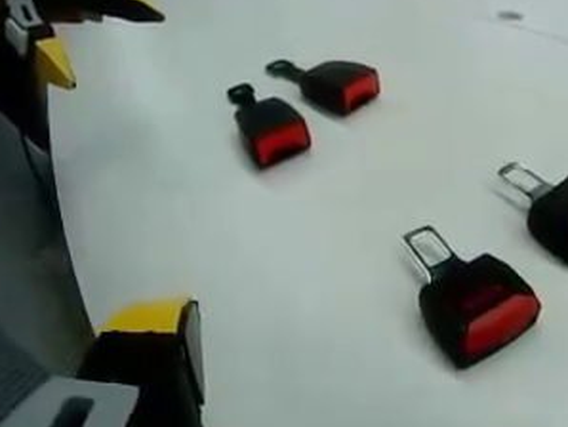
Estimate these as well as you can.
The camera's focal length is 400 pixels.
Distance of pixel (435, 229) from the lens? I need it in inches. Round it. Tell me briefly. Roughly 9 inches from the viewpoint.
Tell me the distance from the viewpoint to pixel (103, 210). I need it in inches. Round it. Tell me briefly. 13 inches from the camera.
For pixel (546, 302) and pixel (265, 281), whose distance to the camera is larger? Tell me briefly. Pixel (265, 281), I'd say.
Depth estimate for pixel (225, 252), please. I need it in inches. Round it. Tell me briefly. That's 11 inches.
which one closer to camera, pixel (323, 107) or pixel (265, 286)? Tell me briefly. Closer: pixel (265, 286)
